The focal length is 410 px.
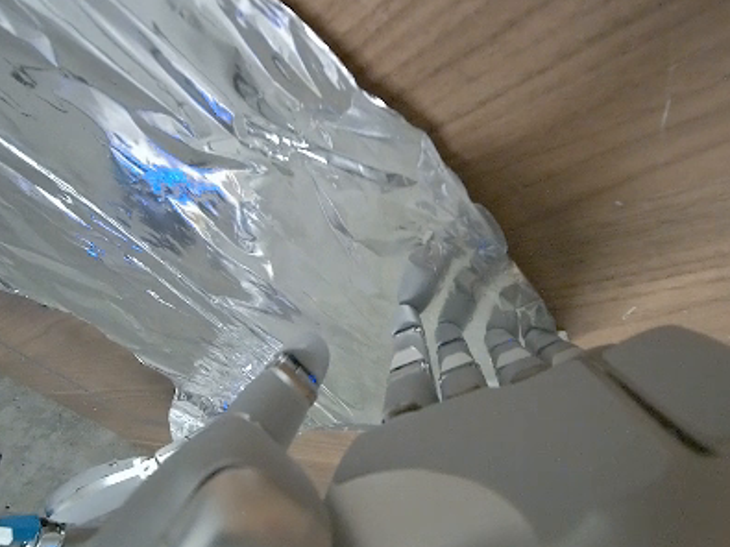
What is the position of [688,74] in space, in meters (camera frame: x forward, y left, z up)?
(0.087, -0.074, 0.042)

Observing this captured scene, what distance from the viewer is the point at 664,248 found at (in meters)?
0.115

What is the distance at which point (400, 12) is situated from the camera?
0.336 ft

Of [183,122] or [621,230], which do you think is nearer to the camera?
[621,230]

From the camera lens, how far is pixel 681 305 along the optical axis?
0.416 feet

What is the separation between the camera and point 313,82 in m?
0.117

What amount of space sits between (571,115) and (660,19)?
2.5cm

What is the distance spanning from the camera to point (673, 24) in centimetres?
8.3

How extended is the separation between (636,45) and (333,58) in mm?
74

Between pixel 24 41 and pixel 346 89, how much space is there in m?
0.108

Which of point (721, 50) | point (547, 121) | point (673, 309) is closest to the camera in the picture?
point (721, 50)

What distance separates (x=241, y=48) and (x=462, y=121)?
0.064 metres

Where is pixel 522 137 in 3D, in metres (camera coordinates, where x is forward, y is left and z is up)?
(0.111, -0.044, 0.035)

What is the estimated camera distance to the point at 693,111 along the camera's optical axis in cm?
9.1

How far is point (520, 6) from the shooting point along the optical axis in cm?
9.2

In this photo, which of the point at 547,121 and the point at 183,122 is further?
the point at 183,122

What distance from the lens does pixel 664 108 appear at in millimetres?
93

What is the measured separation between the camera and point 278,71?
0.119 m

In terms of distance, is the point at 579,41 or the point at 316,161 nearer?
the point at 579,41

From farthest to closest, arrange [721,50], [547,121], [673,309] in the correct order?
[673,309] → [547,121] → [721,50]

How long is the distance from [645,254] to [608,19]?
6.6 centimetres

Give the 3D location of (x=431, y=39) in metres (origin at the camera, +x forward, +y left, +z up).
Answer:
(0.104, -0.017, 0.054)
